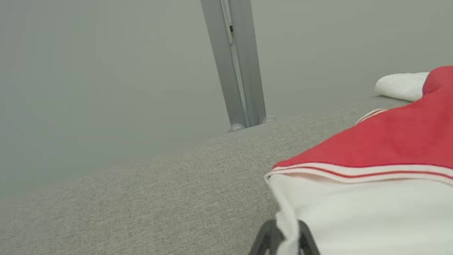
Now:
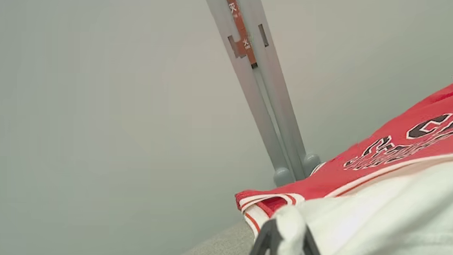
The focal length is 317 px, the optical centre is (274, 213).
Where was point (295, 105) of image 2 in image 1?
[262, 64]
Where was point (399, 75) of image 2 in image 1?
[376, 61]
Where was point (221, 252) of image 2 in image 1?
[118, 174]
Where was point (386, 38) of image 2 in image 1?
[370, 18]
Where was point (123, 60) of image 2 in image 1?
out of view
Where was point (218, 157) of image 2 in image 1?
[171, 97]
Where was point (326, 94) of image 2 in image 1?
[297, 61]
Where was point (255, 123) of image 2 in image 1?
[217, 72]
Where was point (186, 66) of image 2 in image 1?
out of view
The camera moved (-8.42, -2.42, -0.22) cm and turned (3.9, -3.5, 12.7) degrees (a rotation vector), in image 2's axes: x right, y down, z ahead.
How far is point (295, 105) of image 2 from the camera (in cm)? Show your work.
Match in image 1: (262, 64)
Lens distortion: small
Without the rotation = (262, 64) rotated by (-3.9, 3.5, -12.7) degrees = (252, 94)
Shift in x = 252 - 295 = -43 px
Pixels from centre = 252 - 274 = -22 px
Depth = (focal length * move right - pixels from centre * move ahead) / shift = (317 * (-8.42) - (-22) * (-0.22)) / (-43) = (-2669.14 - 4.84) / (-43) = -2673.98 / (-43) = 62.2 cm
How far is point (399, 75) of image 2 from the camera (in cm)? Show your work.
Match in image 1: (376, 61)
Lens distortion: small
Without the rotation = (376, 61) rotated by (-3.9, 3.5, -12.7) degrees = (361, 64)
Shift in x = 361 - 399 = -38 px
Pixels from centre = 361 - 274 = 87 px
Depth = (focal length * move right - pixels from centre * move ahead) / shift = (317 * (-8.42) - 87 * (-0.22)) / (-38) = (-2669.14 - (-19.14)) / (-38) = -2650 / (-38) = 69.7 cm
